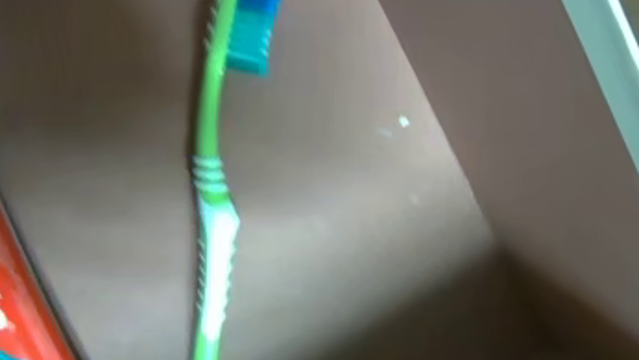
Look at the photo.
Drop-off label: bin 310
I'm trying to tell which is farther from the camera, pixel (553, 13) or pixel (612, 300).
pixel (612, 300)

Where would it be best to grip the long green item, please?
By the handle, gently.

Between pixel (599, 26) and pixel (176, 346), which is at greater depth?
pixel (176, 346)

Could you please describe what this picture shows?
A green and white toothbrush with blue and teal bristles lies on a plain brownish-grey surface, with part of a shiny red object at the left edge.

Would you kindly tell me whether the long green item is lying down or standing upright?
It is lying down.

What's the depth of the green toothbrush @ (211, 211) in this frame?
176 millimetres

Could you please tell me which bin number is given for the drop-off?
Bin 310.

